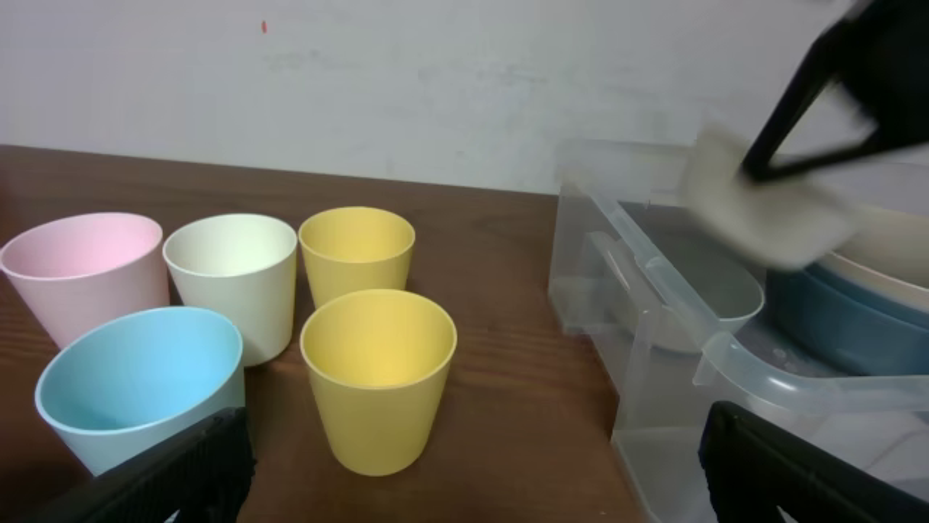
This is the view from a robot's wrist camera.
1. Which of the blue bowl at pixel <849, 327> or the container at pixel <860, 416> is nearest the gripper's fingertips? Format: JSON
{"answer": "container"}
2. How far to go forward till I'm level with the pale white cup at pixel <230, 252>? Measure in cm. Format: JSON
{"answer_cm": 22.3}
3. Work out how far the gripper fingertips are from the yellow cup at pixel <379, 336>. Measure in cm. Format: JSON
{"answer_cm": 18.4}
4. On which side, left or right, of the fingers is the pale white cup at pixel <230, 252>? Format: JSON
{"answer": "left"}
